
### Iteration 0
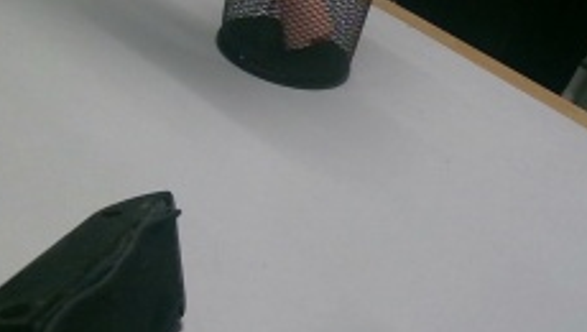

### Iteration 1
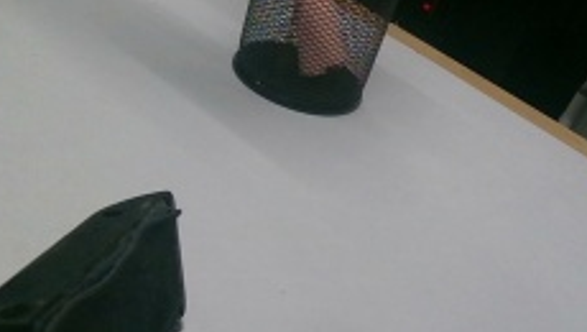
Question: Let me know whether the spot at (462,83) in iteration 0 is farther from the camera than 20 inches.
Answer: No

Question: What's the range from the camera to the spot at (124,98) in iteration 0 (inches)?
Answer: 10.6

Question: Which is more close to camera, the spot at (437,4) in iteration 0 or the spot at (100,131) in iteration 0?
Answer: spot at (100,131) in iteration 0

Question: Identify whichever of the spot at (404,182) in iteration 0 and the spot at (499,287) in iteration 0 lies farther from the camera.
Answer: spot at (404,182) in iteration 0

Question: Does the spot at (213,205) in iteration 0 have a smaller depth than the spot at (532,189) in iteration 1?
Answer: Yes

